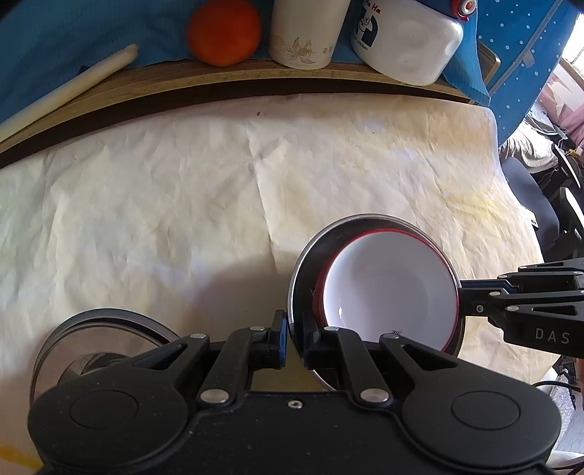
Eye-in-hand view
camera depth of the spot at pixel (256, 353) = 9.6 centimetres
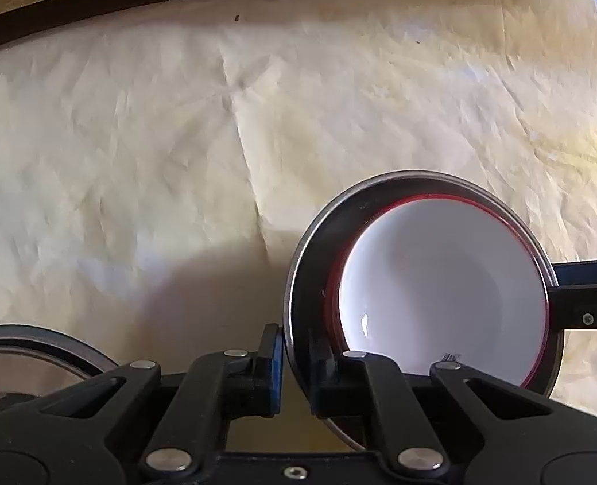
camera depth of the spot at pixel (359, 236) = 15.0 centimetres
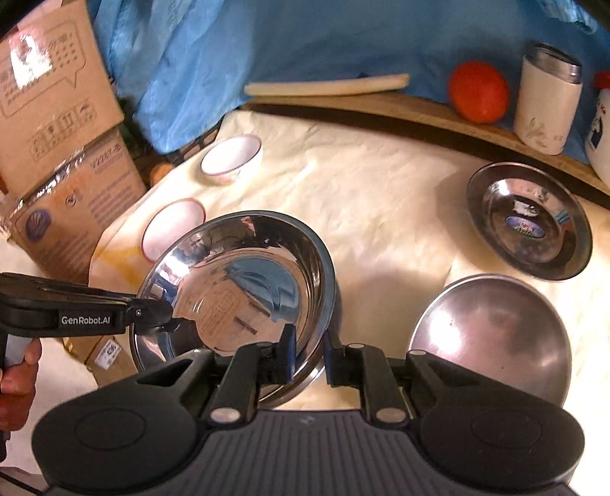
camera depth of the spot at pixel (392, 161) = 34.3 centimetres
